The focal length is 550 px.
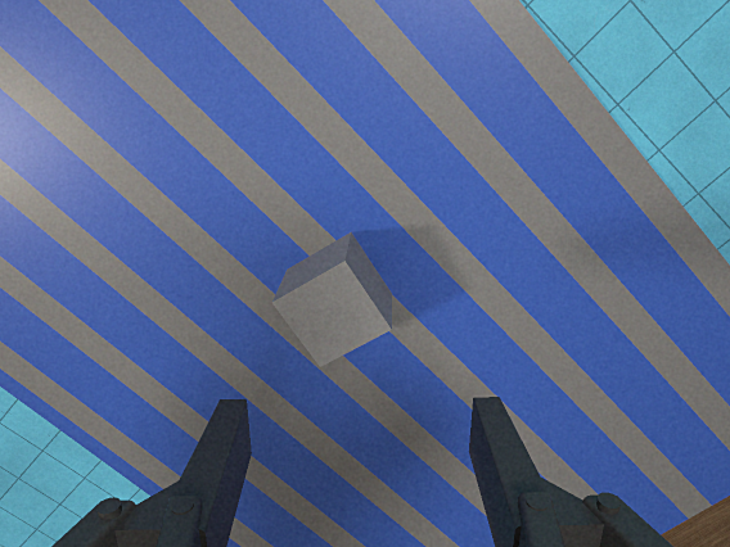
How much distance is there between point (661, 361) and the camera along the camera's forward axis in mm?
280

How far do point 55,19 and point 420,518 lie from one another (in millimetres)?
313

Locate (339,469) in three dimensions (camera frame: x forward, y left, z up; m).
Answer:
(0.316, 0.014, -0.111)

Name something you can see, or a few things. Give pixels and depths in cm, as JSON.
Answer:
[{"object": "cube", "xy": [334, 301], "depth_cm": 23.4}]

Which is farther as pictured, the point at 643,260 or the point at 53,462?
the point at 53,462

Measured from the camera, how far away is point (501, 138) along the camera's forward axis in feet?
0.79

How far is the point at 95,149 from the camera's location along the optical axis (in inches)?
9.88

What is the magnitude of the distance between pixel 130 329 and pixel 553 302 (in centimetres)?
21.4

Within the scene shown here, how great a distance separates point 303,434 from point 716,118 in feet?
0.83

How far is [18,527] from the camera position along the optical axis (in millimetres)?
347

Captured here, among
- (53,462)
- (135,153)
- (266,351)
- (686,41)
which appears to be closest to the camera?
(686,41)

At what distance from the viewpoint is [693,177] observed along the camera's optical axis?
0.805 ft

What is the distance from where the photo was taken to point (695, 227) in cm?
25.3

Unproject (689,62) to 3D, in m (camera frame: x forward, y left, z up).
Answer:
(0.227, -0.134, 0.087)

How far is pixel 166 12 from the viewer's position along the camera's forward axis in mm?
227

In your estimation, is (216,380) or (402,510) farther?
(402,510)

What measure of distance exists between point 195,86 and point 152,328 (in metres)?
0.12

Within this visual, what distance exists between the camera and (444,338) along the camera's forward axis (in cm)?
28.1
